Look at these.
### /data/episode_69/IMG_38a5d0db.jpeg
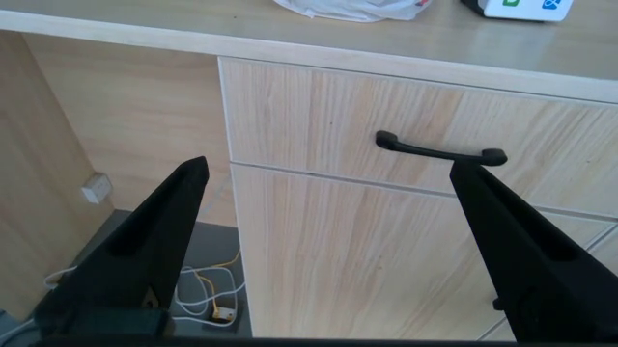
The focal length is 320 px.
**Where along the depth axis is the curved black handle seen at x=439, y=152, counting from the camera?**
0.31 m

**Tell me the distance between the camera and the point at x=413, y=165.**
0.34 m

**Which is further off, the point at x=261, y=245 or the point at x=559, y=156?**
The point at x=261, y=245

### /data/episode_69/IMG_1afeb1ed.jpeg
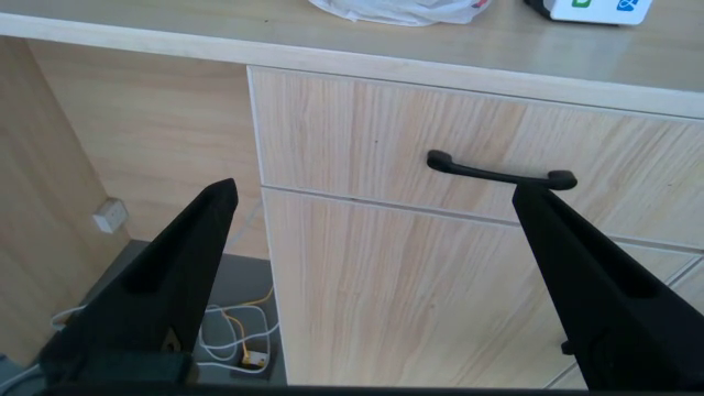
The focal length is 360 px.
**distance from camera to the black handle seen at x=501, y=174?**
0.31 m

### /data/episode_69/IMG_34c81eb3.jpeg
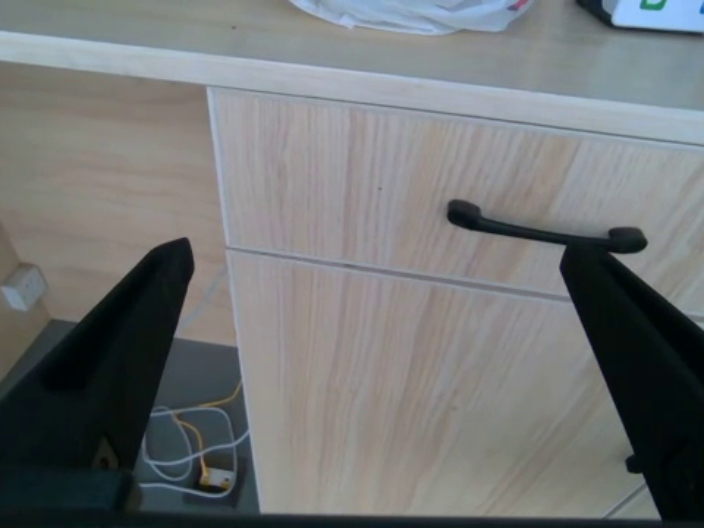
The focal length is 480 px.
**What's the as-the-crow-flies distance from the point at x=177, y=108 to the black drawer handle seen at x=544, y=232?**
0.76 m

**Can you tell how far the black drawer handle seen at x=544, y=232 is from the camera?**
0.31 m

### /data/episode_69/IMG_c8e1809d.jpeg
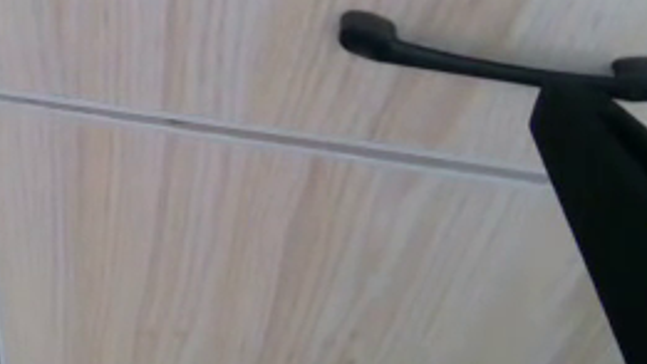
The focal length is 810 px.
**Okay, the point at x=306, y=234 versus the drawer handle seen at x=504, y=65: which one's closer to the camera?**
The drawer handle seen at x=504, y=65

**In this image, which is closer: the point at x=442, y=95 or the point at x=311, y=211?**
The point at x=442, y=95

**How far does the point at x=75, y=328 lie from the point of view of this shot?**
0.50 m

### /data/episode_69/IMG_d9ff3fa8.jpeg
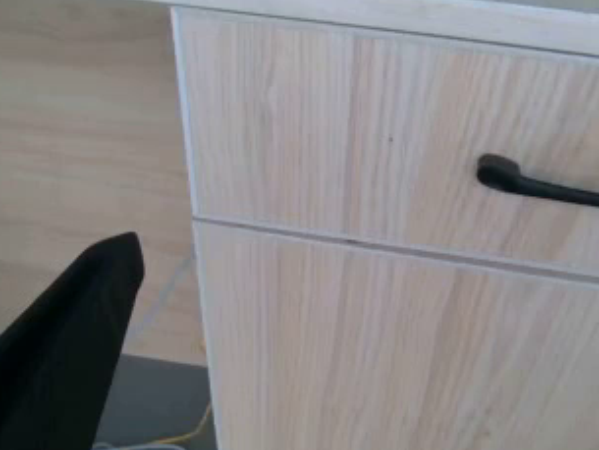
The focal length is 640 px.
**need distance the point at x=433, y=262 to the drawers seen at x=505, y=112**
0.11 m

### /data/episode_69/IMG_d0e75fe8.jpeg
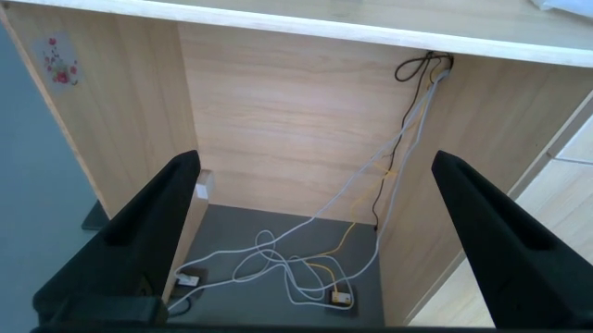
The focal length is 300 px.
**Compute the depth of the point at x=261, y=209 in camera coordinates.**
1.38 m

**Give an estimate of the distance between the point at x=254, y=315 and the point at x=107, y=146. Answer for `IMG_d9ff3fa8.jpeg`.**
0.68 m

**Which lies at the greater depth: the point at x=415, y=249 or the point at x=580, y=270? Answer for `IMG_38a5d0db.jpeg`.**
The point at x=415, y=249

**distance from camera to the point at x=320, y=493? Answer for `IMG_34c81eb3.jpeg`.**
0.68 m

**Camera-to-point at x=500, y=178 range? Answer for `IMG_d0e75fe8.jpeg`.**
0.57 m

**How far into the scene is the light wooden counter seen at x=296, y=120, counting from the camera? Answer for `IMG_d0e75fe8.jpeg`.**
1.06 m

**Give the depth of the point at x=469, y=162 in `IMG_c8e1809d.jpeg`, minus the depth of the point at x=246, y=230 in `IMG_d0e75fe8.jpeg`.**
-0.92 m

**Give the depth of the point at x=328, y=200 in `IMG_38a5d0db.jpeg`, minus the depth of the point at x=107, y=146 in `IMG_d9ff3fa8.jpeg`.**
-0.65 m

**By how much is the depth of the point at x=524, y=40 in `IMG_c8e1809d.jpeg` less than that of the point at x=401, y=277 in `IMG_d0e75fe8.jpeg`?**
0.66 m

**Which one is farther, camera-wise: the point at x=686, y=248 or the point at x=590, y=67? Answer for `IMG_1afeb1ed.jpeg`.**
The point at x=686, y=248

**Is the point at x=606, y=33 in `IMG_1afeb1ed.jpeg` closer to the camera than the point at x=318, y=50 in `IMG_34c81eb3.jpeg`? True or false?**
False

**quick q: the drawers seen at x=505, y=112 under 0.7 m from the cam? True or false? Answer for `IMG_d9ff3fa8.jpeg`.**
True

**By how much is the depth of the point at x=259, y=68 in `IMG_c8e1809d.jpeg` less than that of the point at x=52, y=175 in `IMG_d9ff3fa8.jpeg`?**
0.77 m

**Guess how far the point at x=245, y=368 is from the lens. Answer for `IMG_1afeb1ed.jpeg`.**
1.08 m

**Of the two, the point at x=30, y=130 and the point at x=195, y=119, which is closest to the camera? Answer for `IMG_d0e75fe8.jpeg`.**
The point at x=195, y=119

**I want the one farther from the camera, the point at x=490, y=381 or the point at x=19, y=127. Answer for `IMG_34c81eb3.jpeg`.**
The point at x=19, y=127

